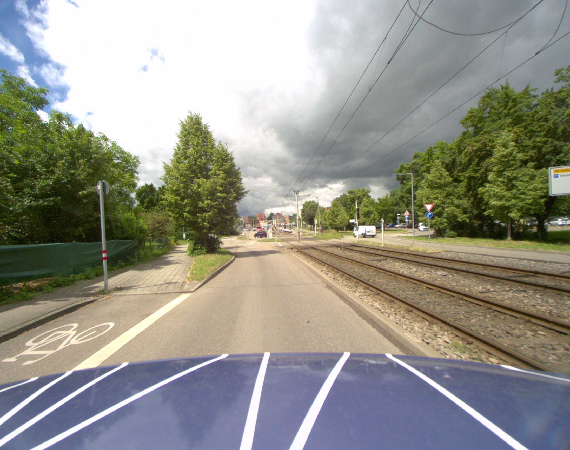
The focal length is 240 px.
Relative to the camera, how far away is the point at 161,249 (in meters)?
17.8

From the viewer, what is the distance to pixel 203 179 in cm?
1520

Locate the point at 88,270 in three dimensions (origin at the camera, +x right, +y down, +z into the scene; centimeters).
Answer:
(-716, 164, 802)

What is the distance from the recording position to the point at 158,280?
790 centimetres

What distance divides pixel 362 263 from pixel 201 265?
286 inches

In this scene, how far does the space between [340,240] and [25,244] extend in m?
26.8

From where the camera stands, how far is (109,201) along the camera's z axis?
10.4 metres

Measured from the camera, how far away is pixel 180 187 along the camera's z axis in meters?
13.7

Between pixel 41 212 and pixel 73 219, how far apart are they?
4.98 ft

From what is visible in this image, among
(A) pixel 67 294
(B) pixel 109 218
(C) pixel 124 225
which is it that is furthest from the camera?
(C) pixel 124 225

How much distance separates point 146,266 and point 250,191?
28.4 ft

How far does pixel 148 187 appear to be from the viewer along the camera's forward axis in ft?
158

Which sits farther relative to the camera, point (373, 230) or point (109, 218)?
point (373, 230)

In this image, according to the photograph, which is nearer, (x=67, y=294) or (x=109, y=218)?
(x=67, y=294)

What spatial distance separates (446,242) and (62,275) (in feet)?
76.7

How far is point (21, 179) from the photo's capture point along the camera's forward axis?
836 cm

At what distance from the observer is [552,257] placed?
37.5 ft

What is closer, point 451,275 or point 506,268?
point 451,275

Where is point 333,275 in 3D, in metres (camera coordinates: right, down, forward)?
(1.80, 1.92, 8.97)

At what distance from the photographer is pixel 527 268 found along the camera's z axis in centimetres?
872

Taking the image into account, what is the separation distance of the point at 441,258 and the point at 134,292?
13.3 m

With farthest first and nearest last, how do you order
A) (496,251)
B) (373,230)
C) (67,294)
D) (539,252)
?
(373,230) → (496,251) → (539,252) → (67,294)

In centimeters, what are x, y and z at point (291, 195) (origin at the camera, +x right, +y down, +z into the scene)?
(86, -474, 3929)
